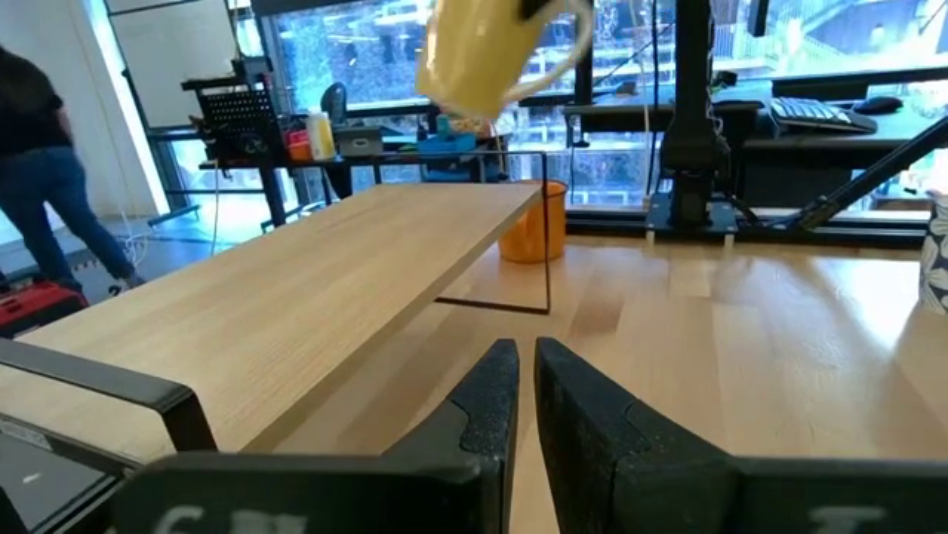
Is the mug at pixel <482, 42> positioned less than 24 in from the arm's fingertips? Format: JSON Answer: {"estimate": true}
